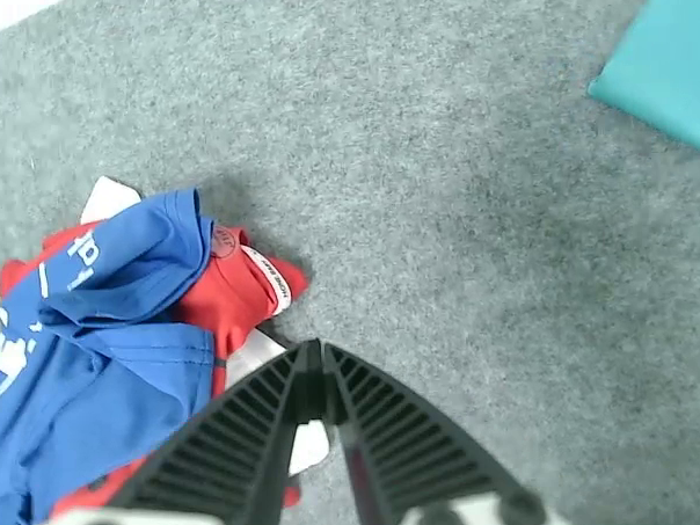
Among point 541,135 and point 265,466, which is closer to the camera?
point 265,466

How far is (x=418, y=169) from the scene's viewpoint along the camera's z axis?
32.5 cm

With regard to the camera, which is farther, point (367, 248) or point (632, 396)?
point (367, 248)

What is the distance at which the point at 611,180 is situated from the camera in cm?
29.6

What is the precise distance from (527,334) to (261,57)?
256 millimetres

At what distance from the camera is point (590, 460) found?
272 mm

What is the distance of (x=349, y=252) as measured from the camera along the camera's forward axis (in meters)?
0.326

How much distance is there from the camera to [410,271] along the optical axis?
1.029 feet

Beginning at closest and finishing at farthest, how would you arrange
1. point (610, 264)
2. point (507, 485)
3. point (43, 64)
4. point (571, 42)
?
point (507, 485) < point (610, 264) < point (571, 42) < point (43, 64)

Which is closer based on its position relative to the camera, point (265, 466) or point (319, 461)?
point (265, 466)

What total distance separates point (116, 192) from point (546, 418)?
1.033 ft

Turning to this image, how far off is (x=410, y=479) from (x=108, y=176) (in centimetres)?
36.6

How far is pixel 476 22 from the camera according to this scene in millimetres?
335

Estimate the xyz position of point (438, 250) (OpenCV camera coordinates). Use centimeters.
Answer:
(5.3, -0.7, 31.2)

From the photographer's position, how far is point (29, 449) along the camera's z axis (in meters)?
0.282

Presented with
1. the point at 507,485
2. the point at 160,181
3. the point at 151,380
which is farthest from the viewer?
the point at 160,181

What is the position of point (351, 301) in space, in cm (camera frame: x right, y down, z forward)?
(0.1, 2.4, 31.9)

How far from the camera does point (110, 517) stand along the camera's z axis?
0.239 ft

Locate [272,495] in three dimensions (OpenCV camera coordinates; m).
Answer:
(-0.014, 0.041, 0.092)

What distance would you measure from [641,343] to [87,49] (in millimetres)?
436

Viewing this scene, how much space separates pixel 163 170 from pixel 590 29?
0.291 metres

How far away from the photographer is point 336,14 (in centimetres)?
36.0

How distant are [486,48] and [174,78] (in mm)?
220
